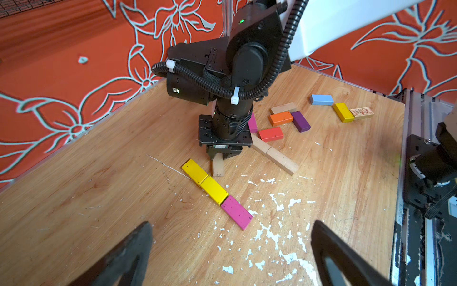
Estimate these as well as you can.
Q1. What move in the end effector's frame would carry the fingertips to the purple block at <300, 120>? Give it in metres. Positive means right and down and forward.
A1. [0.192, 0.074, 0.354]

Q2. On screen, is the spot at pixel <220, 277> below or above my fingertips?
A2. below

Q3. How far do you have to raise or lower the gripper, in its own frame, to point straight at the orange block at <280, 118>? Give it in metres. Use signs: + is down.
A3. 0.070

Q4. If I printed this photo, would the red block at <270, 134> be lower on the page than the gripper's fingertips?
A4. no

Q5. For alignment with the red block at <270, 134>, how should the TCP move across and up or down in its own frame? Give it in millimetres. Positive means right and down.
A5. [103, 92]

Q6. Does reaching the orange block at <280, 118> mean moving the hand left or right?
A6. right

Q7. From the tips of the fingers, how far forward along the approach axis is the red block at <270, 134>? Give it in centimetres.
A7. 31.5

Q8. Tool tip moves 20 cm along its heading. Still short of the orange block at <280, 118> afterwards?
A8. yes

